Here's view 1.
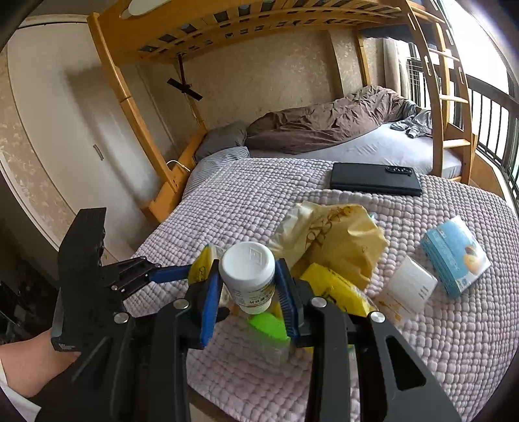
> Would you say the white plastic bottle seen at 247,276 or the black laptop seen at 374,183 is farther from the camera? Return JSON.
{"result": "black laptop"}
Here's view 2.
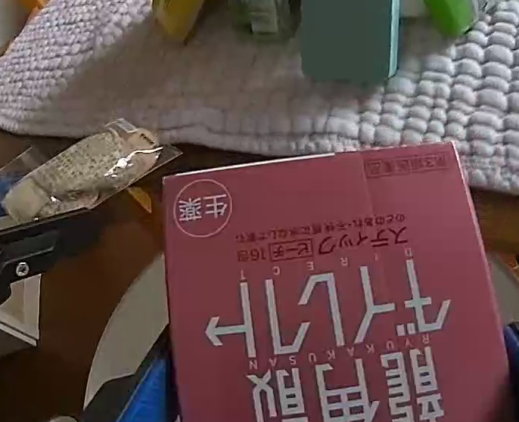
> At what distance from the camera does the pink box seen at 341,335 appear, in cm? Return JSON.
{"result_cm": 10.0}
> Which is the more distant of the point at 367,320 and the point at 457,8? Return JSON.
{"result": "point at 457,8"}
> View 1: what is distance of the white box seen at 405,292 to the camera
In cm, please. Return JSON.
{"result_cm": 10.5}
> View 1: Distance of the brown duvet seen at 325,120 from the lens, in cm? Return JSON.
{"result_cm": 145.6}
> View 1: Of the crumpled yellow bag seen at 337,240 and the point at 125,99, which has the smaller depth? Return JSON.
{"result": "crumpled yellow bag seen at 337,240"}
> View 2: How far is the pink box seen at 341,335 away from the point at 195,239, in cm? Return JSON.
{"result_cm": 4.1}
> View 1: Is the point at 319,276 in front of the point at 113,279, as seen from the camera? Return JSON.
{"result": true}
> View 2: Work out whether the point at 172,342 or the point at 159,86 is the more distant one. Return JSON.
{"result": "point at 159,86"}
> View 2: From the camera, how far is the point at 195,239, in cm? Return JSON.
{"result_cm": 11.1}
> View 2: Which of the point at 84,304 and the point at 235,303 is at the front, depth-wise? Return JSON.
{"result": "point at 235,303"}
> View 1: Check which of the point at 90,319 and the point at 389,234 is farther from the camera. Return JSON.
{"result": "point at 389,234"}
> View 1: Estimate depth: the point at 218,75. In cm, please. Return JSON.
{"result_cm": 178.0}
